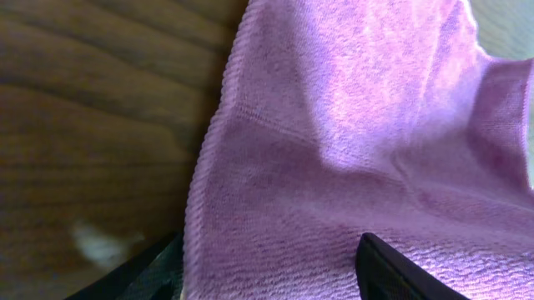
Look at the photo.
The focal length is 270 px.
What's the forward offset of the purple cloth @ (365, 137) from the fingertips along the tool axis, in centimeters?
6.6
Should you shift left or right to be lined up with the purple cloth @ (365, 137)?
right
